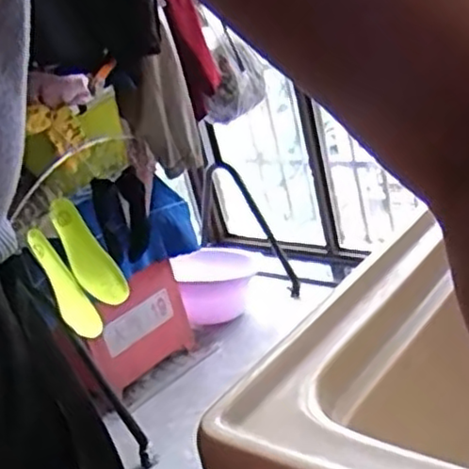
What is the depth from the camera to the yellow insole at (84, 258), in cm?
142.3
